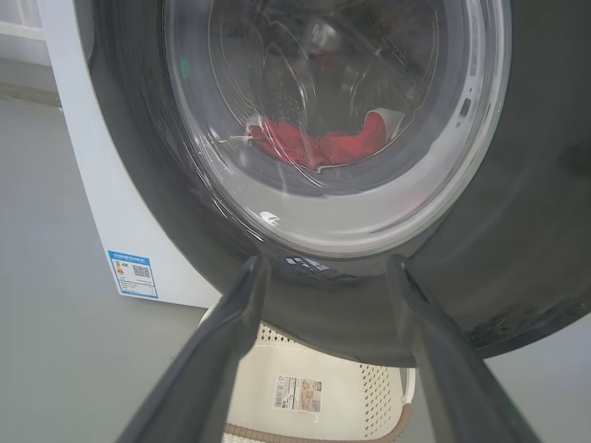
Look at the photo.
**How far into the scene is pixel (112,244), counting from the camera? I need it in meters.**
0.50

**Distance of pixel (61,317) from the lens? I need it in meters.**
0.54

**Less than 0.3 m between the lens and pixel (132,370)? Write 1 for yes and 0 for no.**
0

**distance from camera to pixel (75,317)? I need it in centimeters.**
54

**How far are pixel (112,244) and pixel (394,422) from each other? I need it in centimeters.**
50

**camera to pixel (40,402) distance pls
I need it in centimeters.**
43

